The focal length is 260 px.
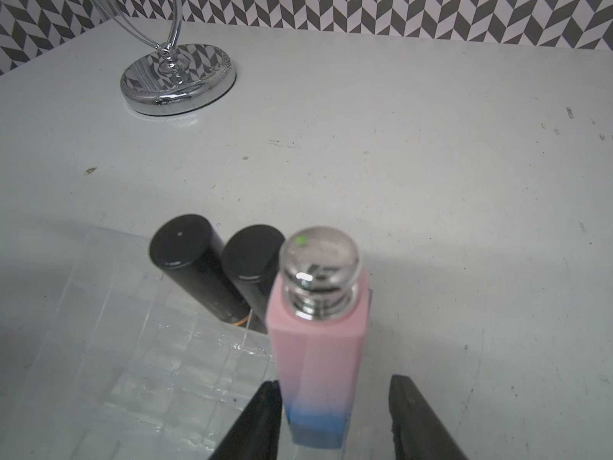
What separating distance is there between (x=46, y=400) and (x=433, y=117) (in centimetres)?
40.0

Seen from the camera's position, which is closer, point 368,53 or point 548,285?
point 548,285

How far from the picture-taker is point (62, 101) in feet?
1.30

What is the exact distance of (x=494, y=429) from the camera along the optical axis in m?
0.13

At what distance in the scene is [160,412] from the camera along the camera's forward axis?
0.15 meters

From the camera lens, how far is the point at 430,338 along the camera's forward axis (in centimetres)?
15.8

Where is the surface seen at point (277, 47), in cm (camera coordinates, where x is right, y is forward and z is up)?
(-4.7, 44.9, 28.6)

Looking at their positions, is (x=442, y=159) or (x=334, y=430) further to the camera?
(x=442, y=159)

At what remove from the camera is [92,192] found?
275 millimetres

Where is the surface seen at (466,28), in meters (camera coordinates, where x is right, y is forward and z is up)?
(0.243, 0.390, 0.286)

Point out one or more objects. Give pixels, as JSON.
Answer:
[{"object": "pink-to-blue lipstick", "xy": [315, 338]}]

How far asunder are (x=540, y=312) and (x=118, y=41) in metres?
0.74

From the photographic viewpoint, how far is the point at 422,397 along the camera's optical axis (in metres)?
0.07

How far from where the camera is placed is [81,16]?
56.6 centimetres

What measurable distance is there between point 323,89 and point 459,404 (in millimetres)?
351

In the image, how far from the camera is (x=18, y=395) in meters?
0.17

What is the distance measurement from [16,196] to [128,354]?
0.23 metres

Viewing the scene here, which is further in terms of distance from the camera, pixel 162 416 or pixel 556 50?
pixel 556 50
